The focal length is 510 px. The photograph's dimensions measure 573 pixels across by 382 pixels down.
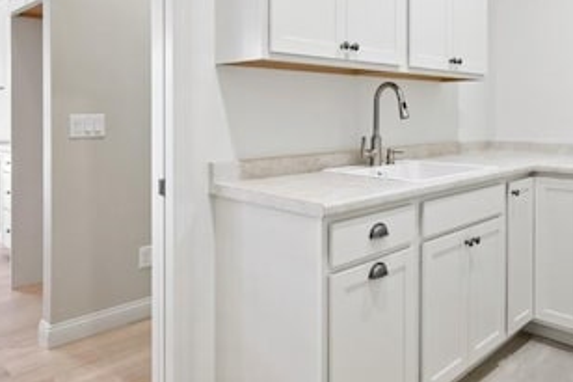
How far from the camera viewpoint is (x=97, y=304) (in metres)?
3.20

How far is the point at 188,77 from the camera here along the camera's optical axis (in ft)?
6.40

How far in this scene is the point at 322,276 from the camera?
63.2 inches

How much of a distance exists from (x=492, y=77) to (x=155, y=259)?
7.91 ft

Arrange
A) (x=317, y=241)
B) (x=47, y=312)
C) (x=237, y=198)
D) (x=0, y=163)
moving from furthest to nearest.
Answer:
(x=0, y=163) > (x=47, y=312) > (x=237, y=198) > (x=317, y=241)

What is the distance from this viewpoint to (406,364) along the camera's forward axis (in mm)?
1895

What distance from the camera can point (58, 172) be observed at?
3.02 meters

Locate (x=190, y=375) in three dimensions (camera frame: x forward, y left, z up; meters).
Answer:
(2.13, 0.31, -0.65)

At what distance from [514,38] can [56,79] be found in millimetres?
2703

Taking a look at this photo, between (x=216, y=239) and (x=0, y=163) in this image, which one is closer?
(x=216, y=239)

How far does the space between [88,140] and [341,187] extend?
1.75 m

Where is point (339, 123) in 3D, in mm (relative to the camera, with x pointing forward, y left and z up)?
(2477, -270, 331)

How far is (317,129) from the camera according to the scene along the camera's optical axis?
7.85 feet

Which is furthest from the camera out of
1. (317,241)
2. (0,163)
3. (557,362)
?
(0,163)

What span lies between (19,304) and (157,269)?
200 cm

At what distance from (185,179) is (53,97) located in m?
1.36

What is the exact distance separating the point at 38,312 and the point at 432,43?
2794 millimetres

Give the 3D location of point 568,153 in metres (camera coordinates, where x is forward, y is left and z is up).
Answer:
(2.87, -1.72, 0.21)

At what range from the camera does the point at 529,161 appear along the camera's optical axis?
2.58 m

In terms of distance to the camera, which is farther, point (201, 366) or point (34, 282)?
point (34, 282)

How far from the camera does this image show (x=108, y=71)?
10.2 feet

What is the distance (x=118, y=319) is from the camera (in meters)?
3.27
